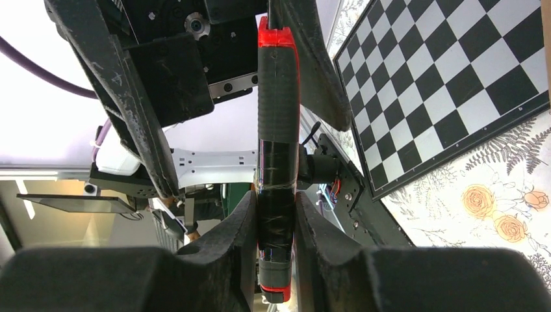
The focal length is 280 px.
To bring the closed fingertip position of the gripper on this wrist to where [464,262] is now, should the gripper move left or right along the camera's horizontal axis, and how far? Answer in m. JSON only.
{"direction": "right", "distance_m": 0.022}

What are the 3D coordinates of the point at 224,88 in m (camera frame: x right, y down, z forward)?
(-0.036, -0.048, 0.188)

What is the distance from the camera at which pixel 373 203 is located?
489 mm

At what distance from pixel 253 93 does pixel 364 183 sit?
435 millimetres

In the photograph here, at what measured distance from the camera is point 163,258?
0.03 m

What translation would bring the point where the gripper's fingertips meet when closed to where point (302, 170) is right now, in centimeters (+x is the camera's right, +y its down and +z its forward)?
(4.8, 0.4, 39.8)

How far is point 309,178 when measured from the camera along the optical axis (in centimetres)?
56.2

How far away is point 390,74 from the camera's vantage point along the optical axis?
428 millimetres

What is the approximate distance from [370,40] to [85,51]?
45.7cm

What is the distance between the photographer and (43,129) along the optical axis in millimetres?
708

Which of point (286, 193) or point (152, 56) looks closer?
point (286, 193)

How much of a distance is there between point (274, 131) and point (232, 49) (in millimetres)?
97

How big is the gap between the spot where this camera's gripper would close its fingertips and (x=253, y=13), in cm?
10.8

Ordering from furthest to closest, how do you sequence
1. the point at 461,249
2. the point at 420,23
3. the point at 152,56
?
the point at 420,23, the point at 152,56, the point at 461,249

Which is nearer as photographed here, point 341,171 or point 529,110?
point 529,110

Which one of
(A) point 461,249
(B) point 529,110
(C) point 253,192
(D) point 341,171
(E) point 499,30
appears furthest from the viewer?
(D) point 341,171

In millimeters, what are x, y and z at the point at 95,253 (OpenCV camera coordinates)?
(-22, 11, 33)

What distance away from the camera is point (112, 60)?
12.2 cm

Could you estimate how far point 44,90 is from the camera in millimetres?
657

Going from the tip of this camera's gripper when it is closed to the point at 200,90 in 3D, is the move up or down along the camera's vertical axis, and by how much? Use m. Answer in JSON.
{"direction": "up", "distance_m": 0.061}

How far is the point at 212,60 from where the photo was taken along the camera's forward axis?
0.591 feet

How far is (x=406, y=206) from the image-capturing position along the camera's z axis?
0.42 m

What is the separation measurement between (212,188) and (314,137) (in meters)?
0.90

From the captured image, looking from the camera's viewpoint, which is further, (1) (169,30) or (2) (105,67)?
(1) (169,30)

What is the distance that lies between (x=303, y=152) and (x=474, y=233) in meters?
0.32

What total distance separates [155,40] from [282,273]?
0.14 m

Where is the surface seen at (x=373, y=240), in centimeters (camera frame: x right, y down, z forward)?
(16.7, 14.1, 48.7)
